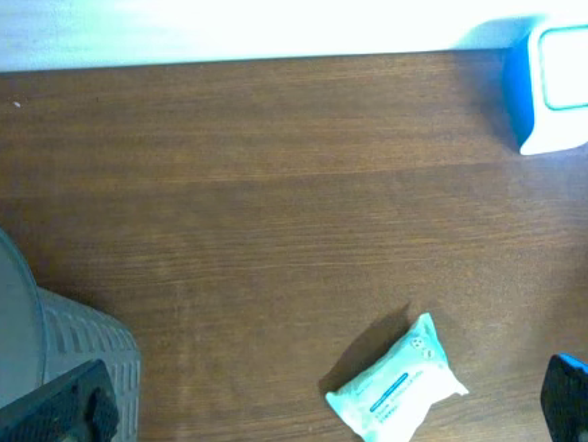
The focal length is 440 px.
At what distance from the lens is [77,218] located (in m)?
0.484

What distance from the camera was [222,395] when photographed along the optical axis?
43.8cm

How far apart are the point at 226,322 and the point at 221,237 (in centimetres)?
8.9

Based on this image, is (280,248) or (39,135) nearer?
(280,248)

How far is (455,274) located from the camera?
1.515ft

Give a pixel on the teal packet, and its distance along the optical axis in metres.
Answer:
(397, 387), 0.408 metres

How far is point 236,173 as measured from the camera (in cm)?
49.4

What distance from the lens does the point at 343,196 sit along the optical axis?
19.10 inches

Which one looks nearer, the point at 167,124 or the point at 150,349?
the point at 150,349

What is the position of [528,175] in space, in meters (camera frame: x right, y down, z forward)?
(0.273, -0.053, 0.487)

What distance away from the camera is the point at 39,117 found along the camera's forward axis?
513 millimetres

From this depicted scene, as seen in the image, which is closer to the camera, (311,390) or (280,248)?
(311,390)

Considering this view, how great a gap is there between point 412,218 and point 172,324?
277 mm

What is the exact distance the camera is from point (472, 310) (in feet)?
1.483

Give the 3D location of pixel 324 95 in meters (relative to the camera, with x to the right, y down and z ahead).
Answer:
(0.037, -0.147, 0.514)

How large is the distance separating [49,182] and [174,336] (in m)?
0.217

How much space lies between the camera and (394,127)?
0.503 meters

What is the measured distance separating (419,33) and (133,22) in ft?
1.009

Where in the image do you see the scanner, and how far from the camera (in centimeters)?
(561, 72), 43.2 centimeters
